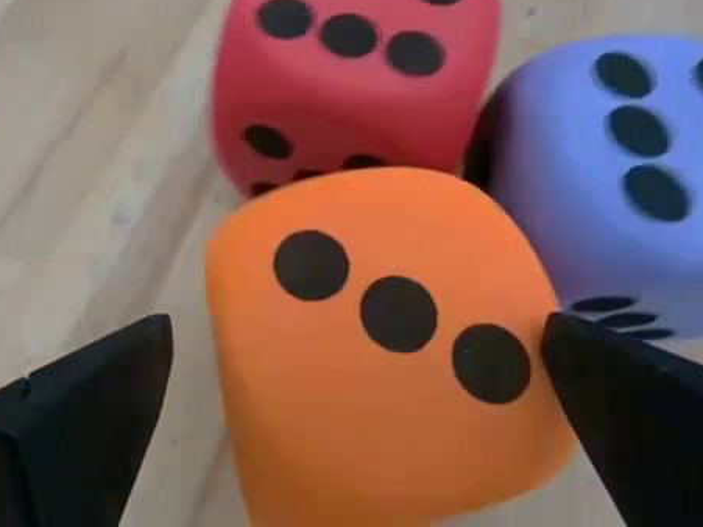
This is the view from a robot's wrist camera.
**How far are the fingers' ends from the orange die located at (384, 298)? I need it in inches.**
0.4

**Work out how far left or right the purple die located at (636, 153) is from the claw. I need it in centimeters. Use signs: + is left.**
-7.0

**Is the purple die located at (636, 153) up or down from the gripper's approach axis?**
up

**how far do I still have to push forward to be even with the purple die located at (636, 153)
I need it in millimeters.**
29

